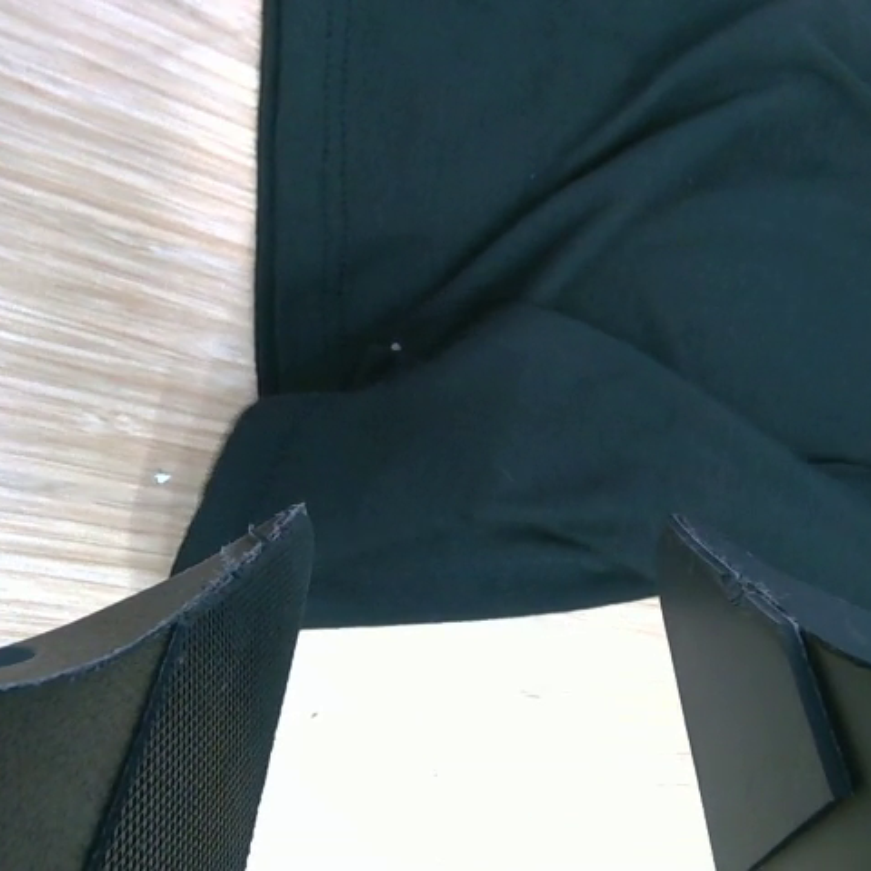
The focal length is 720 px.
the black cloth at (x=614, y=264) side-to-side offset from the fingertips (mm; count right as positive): 45
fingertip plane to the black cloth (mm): 137
